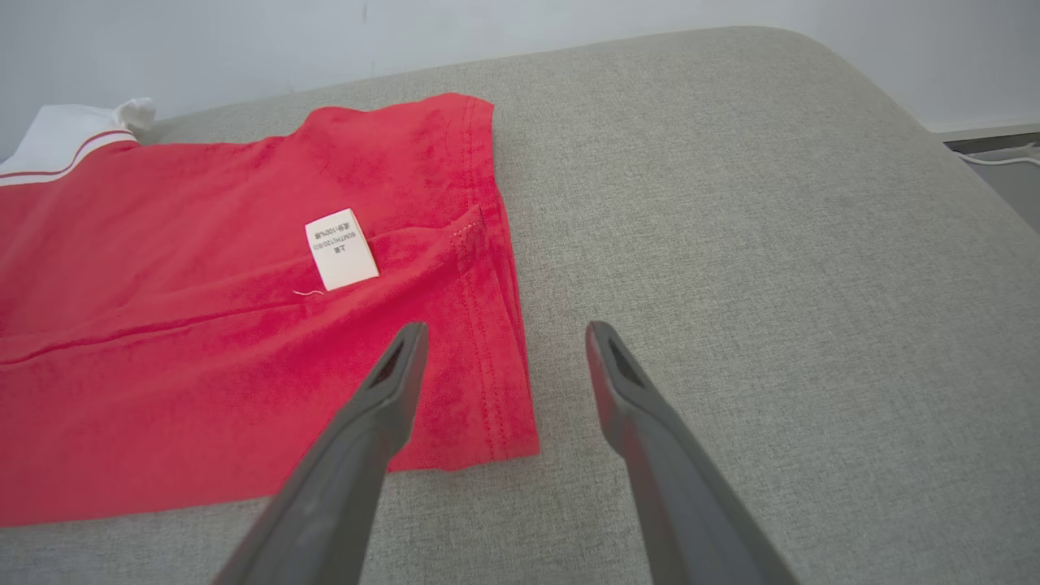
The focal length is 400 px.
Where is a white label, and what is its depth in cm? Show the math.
Position in the image: (339, 247)
Opposite edges: (328, 216), (353, 282)
Size in pixels = sqrt((353 - 328)^2 + (282 - 216)^2) = 71 px
Real size: about 3.1 cm
Distance = focal length * real size / size in pixels = 400 * 3.1 / 71 = 17.5 cm
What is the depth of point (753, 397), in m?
0.163
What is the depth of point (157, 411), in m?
0.167
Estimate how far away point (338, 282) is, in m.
0.181
